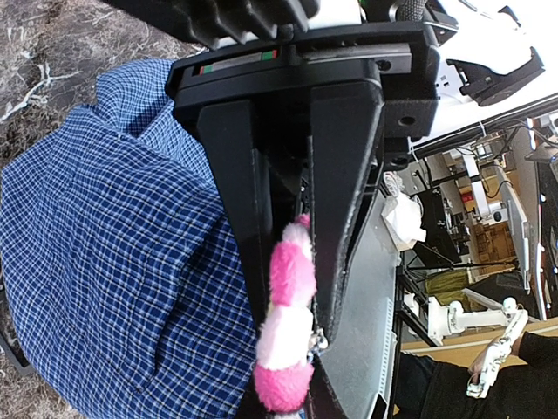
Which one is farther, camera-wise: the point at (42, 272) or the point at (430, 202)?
The point at (430, 202)
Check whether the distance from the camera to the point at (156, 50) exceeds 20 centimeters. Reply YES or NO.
YES
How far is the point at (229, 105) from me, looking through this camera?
Approximately 9 centimeters
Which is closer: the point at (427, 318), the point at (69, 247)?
The point at (69, 247)
